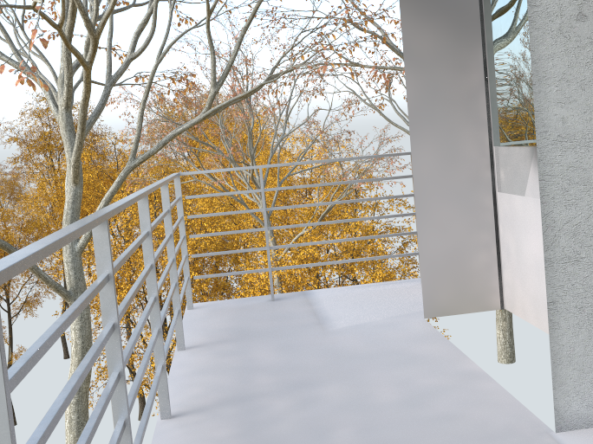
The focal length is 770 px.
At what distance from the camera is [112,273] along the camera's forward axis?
6.87 ft

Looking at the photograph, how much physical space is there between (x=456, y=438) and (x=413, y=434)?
0.53ft

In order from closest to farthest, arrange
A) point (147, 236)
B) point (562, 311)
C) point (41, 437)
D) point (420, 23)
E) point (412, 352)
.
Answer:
1. point (41, 437)
2. point (562, 311)
3. point (147, 236)
4. point (412, 352)
5. point (420, 23)

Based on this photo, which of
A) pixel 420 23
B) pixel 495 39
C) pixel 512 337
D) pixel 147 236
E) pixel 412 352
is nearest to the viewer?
pixel 147 236

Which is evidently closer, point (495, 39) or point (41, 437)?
point (41, 437)

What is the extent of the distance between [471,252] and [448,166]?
1.71ft

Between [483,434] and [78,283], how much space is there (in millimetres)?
14050

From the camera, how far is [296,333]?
4411mm

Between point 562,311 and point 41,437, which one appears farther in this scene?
point 562,311

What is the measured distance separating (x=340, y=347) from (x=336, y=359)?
214 millimetres

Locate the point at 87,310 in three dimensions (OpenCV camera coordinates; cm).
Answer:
(-423, 179, 1598)

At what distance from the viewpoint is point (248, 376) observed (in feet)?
12.1

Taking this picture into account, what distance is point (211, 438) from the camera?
2.96 m

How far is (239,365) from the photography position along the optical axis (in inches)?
153

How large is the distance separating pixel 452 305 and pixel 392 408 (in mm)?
1517

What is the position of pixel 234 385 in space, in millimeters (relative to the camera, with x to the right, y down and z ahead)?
(-282, 751, 3575)

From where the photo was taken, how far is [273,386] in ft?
11.5

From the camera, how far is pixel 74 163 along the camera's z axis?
15529 millimetres

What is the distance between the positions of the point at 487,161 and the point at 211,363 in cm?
192

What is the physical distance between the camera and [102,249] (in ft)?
6.84

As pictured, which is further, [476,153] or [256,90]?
[256,90]

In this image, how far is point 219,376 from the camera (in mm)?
3746

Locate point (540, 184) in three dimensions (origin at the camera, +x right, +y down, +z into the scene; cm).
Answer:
(83, -13, 258)
